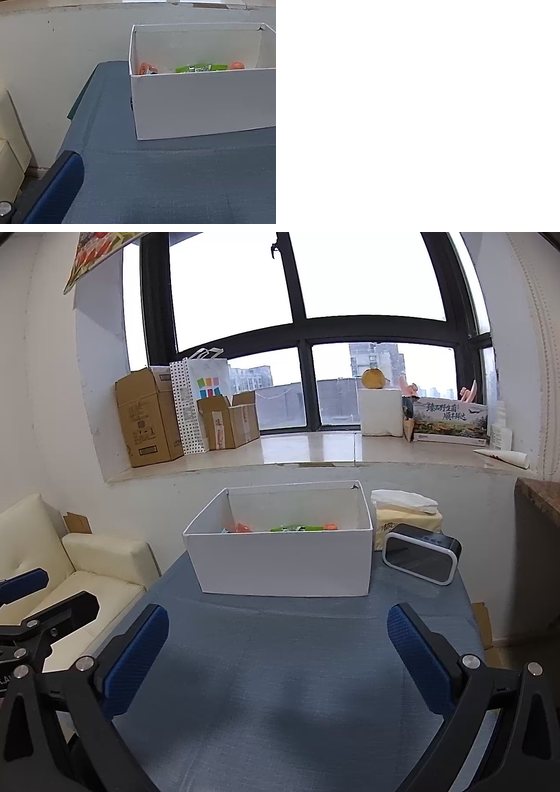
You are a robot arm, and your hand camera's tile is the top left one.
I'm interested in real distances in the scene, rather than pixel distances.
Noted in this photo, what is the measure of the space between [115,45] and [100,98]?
229mm

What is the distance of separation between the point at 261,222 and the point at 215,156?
0.128 meters

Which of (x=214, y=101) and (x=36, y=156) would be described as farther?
(x=36, y=156)

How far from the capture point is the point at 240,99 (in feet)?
1.224

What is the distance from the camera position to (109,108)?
49.9cm

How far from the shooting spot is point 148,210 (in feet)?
1.050

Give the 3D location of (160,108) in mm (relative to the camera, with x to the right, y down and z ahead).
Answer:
(33, -6, 381)

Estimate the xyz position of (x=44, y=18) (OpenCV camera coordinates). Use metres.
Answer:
(-0.273, -0.248, 0.668)

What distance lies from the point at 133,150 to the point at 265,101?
0.222 meters

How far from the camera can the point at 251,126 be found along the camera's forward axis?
409mm

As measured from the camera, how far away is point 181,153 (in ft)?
1.290

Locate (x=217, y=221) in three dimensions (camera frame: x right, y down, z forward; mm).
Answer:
(92, 140, 294)

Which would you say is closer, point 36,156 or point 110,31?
point 110,31

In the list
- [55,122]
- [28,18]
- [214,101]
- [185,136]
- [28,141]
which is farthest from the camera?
[28,141]

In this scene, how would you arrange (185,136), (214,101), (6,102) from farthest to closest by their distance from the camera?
(6,102) → (185,136) → (214,101)

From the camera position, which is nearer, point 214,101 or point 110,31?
point 214,101

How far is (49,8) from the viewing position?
0.651m

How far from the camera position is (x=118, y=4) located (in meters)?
0.626

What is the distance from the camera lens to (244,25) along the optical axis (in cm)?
50.1

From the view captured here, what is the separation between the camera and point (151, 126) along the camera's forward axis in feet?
1.325

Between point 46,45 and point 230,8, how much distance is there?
0.527 meters

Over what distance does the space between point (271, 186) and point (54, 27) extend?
64.8 centimetres

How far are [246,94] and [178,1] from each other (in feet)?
1.204
